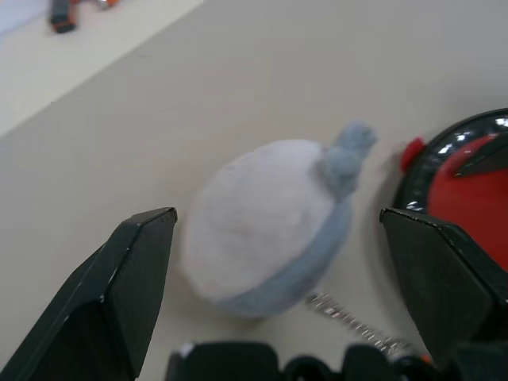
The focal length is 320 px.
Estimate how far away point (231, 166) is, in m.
0.147
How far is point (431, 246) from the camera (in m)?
0.078
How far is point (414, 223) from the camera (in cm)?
8.8
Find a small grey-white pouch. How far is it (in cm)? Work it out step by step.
Pixel: (262, 213)
Opposite edges: (216, 304), (318, 143)
Size in pixels = √((318 - 216)² + (304 - 143)²) = 191 px
Actual size ≈ 8.1 cm
Distance from the camera = focal length · actual size / size in pixels = 320 · 8.1 / 191 = 13.6 cm
